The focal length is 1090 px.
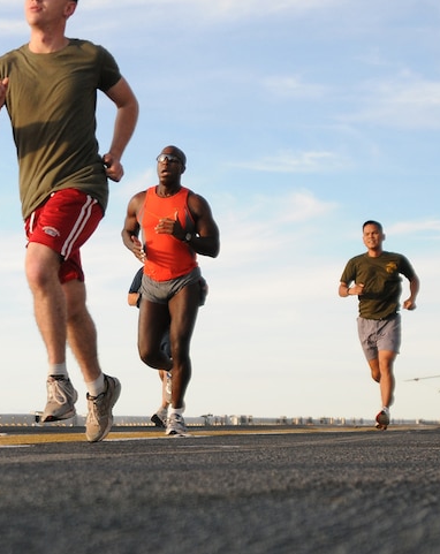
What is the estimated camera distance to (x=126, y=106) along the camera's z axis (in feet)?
18.1

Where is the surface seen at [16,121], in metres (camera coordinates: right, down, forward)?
(-0.97, -0.74, 5.26)

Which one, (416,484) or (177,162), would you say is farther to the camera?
(177,162)

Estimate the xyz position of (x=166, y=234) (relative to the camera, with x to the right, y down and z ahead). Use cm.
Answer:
(-37, -30, 762)

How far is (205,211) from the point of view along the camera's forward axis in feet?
24.5

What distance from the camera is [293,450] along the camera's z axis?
13.8ft

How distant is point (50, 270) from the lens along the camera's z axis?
4932mm

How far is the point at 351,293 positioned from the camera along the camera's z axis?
1120 centimetres

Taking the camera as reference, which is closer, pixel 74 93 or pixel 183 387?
pixel 74 93

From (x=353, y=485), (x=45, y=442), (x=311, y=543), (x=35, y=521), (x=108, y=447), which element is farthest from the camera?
(x=45, y=442)

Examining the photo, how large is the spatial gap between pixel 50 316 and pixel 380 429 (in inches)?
256

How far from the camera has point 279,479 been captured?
2.19 meters

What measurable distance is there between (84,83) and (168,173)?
2.45 m

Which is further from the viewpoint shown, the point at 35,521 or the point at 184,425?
the point at 184,425

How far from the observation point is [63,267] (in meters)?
5.11

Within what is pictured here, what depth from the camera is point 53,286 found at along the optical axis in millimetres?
4918

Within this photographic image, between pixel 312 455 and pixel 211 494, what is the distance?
180cm

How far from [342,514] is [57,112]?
392 cm

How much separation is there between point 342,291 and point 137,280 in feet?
7.30

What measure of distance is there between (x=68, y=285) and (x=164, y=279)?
237 cm

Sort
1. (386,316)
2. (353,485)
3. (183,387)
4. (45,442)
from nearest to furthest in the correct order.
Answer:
(353,485)
(45,442)
(183,387)
(386,316)

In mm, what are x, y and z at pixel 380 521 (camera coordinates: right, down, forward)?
(215, 326, 1463)

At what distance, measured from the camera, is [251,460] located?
329 cm
